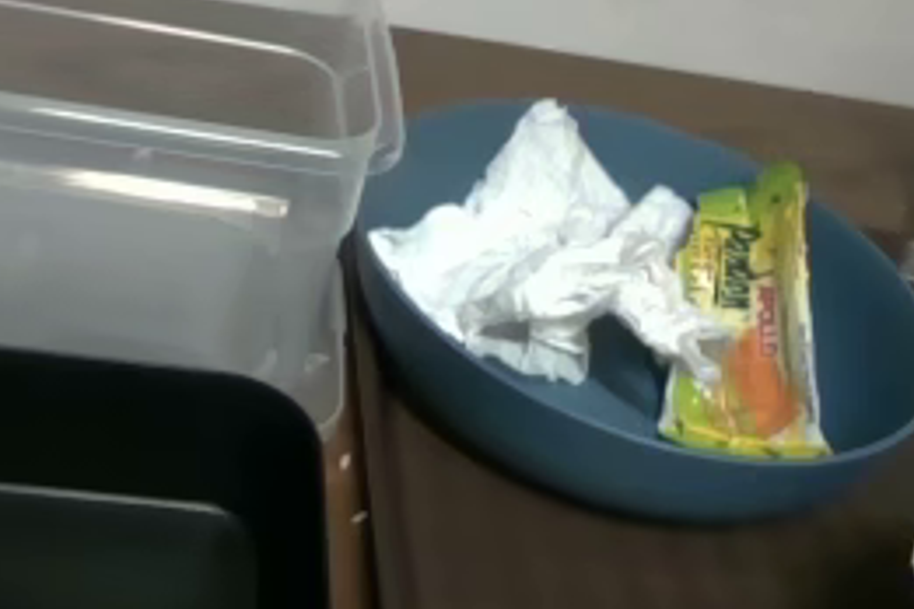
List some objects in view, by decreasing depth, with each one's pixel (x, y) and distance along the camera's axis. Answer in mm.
- yellow snack packet: [744, 260]; 430 mm
- crumpled white tissue: [520, 271]; 411 mm

